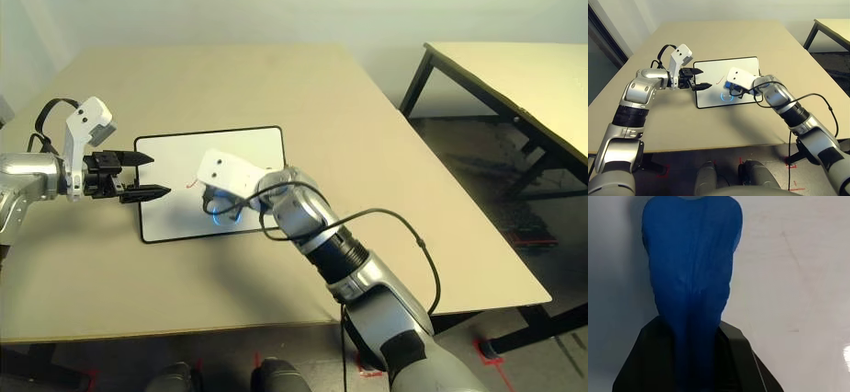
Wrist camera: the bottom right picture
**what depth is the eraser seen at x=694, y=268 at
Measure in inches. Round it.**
Approx. 5 inches

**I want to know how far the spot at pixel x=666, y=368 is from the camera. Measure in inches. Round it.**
Approx. 4 inches

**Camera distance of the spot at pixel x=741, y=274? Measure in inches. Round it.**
Approx. 6 inches

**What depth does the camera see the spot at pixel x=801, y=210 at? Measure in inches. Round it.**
Approx. 6 inches

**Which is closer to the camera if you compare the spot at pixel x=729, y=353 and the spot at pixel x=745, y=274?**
The spot at pixel x=729, y=353

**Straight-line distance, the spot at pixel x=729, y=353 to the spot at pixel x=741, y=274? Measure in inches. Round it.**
Approx. 2 inches

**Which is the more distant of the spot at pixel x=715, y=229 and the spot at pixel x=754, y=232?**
The spot at pixel x=754, y=232

